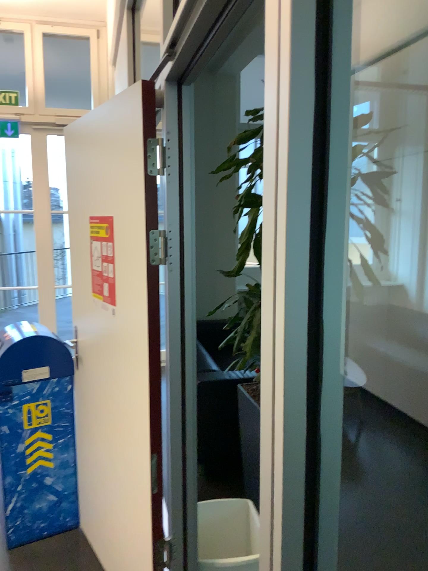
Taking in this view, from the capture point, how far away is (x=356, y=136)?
241 cm

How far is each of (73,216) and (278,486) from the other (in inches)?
72.2

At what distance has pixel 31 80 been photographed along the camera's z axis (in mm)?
4586

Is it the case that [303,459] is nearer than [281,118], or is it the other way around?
[281,118]

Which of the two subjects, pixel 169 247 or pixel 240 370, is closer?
pixel 169 247

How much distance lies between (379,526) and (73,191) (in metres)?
2.36

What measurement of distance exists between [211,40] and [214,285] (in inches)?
146

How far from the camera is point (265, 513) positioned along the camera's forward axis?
2.32ft

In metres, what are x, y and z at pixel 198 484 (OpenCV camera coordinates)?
(-0.10, 1.33, 3.06)

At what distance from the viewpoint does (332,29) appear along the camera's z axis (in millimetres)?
604

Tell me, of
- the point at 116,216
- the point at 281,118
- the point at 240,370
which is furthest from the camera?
the point at 240,370

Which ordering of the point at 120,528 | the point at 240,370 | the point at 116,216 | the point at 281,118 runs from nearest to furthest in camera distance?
the point at 281,118 < the point at 116,216 < the point at 120,528 < the point at 240,370

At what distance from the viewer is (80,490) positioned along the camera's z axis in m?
2.45

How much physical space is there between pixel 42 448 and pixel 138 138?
167 centimetres

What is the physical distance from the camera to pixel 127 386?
1791 mm

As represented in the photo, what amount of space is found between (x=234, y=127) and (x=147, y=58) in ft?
4.09

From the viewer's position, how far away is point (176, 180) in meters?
1.56

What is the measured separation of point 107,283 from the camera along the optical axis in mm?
1847

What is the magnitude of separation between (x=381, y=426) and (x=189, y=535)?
244cm

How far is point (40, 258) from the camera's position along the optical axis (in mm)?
4887

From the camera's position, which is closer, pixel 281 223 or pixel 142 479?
pixel 281 223

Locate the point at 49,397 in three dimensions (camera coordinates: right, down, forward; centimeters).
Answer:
(-83, 60, 239)

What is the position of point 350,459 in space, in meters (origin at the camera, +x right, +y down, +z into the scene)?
(0.93, 1.23, 3.23)
